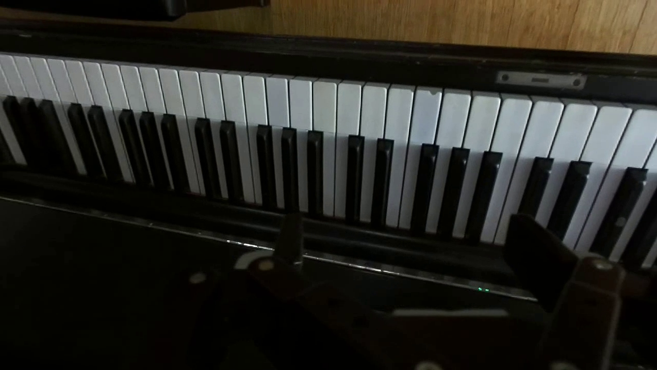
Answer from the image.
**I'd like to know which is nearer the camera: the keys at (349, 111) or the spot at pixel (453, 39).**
The keys at (349, 111)

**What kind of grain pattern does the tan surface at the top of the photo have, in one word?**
wood

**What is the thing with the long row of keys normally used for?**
playing music

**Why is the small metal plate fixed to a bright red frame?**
The frame is dark, not red.

